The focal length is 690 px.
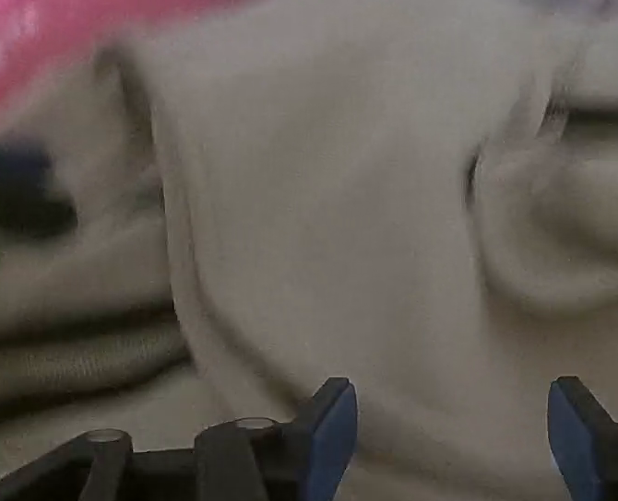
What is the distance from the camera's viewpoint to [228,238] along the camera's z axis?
235 millimetres

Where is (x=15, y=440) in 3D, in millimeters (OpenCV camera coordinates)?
(-109, 67, 229)

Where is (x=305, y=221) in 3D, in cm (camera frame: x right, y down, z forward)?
(-0.1, -1.0, 23.6)

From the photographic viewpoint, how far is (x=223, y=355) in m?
0.225

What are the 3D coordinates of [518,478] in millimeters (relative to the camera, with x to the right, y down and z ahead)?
(53, 60, 166)

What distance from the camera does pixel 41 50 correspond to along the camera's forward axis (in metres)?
0.498

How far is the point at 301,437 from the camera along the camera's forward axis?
102 millimetres

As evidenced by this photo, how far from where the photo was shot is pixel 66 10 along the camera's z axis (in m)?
0.544

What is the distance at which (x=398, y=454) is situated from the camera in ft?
0.581

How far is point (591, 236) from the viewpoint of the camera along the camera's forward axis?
213mm

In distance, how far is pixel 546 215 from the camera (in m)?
0.223

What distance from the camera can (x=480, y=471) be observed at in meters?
0.169
